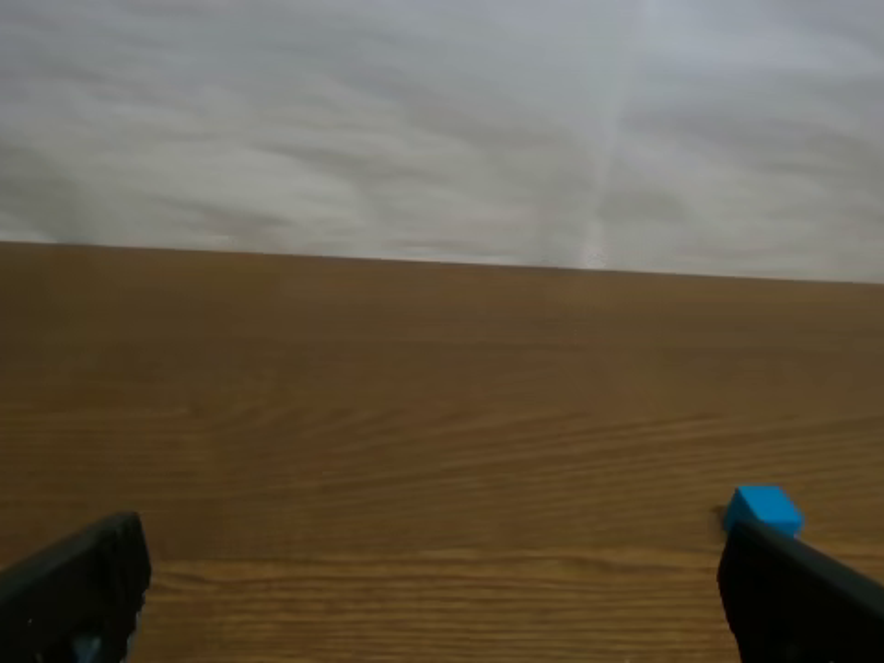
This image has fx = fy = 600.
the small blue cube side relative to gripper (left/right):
right
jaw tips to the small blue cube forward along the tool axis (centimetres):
19.5
